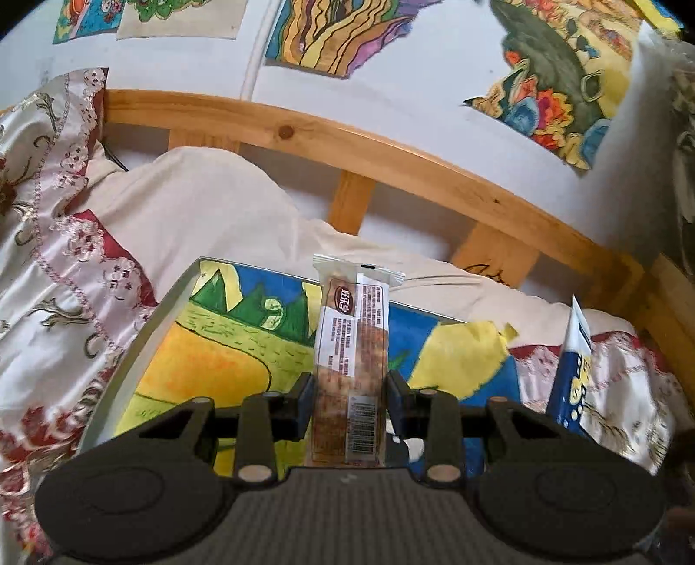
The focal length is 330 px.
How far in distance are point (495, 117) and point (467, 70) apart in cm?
8.0

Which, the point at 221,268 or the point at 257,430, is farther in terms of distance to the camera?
the point at 221,268

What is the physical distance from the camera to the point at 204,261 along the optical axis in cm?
32.4

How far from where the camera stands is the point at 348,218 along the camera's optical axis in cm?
42.1

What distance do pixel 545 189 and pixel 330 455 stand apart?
49.5 centimetres

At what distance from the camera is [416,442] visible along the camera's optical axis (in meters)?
0.265

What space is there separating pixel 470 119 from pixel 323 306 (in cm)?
38.1

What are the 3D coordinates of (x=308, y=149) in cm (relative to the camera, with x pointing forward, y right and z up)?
(36.9, -5.3, 19.2)

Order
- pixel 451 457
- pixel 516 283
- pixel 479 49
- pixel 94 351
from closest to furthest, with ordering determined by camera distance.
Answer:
pixel 451 457 → pixel 94 351 → pixel 479 49 → pixel 516 283

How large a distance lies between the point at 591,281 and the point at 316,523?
22.56 inches

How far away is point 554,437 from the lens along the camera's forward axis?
0.068 metres

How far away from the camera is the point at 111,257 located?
26.7 cm

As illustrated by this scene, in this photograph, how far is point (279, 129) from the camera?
35.7 cm

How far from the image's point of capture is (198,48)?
333mm

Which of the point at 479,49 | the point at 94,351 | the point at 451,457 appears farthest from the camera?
the point at 479,49

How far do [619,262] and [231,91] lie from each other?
2.232 ft

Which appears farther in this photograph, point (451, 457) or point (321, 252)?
point (321, 252)

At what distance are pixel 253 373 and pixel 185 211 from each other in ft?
0.663

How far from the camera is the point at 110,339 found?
0.823 ft

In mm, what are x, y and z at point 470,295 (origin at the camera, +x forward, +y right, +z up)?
(378, 147, 9)

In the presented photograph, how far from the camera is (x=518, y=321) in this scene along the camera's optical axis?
374 millimetres

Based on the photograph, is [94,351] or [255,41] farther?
[255,41]

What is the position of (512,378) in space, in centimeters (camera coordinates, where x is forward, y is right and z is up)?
(29.6, 16.7, -7.8)
